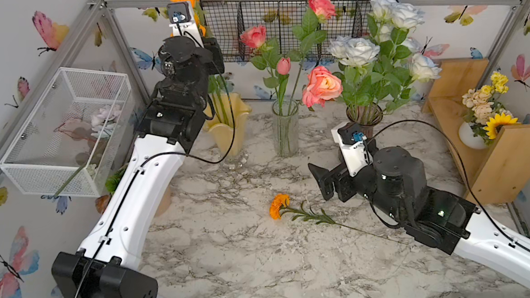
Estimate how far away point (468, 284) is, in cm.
83.9
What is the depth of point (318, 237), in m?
0.91
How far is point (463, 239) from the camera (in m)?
0.48
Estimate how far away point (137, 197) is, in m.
0.45
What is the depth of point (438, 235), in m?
0.49
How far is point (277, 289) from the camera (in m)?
0.83
